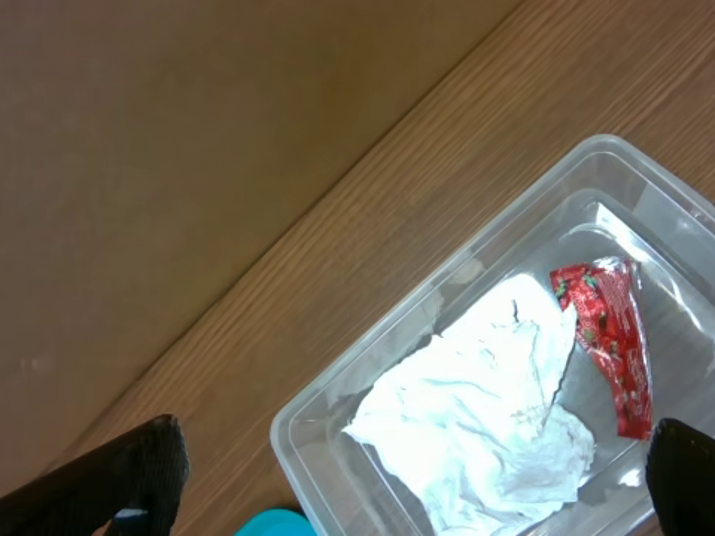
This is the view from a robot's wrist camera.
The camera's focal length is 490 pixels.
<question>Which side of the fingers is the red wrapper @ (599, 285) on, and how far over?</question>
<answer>Around 13.9 centimeters right.</answer>
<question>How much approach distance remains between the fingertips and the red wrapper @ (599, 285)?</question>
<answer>Close to 25.8 centimeters.</answer>
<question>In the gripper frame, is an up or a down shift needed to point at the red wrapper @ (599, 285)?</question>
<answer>The gripper should go down.</answer>
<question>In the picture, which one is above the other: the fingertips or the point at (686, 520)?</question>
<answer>The fingertips appear above the point at (686, 520) in the picture.</answer>
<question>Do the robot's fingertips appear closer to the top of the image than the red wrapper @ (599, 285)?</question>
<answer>No.</answer>
